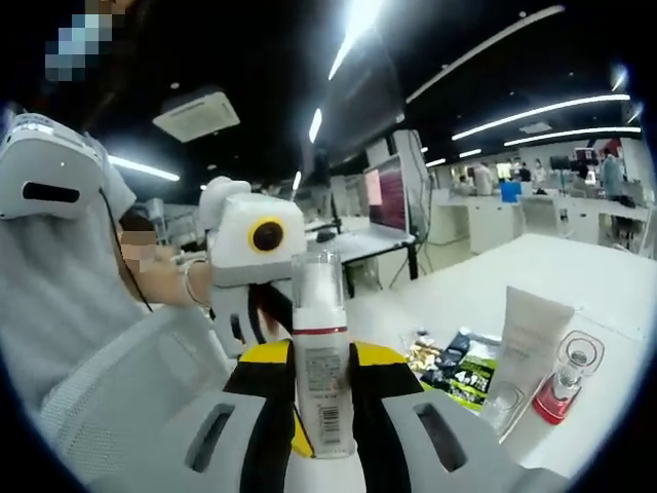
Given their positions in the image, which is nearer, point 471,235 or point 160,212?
point 471,235

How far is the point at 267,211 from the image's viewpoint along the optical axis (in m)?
0.14

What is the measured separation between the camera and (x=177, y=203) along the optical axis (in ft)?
14.26

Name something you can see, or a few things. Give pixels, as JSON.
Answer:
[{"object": "table", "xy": [606, 277]}]

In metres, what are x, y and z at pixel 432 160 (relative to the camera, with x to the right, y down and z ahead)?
(2.526, -2.044, 4.369)

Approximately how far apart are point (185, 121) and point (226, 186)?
9.616 feet

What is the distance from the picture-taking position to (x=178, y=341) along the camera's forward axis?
21.9 cm

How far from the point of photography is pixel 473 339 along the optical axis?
0.29m

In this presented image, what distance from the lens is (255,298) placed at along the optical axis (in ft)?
0.54

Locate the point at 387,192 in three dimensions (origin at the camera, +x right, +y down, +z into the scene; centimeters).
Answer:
(20.5, -18.2, 67.8)

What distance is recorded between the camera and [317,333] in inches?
4.04

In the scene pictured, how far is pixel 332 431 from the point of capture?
0.09m

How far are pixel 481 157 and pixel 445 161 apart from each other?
1.00m

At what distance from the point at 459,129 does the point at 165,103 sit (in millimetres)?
5532

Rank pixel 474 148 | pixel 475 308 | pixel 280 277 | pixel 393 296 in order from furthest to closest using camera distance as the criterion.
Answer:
pixel 474 148 → pixel 393 296 → pixel 475 308 → pixel 280 277

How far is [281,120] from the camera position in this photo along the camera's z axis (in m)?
2.98

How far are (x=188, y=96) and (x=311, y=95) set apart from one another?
1.59 metres
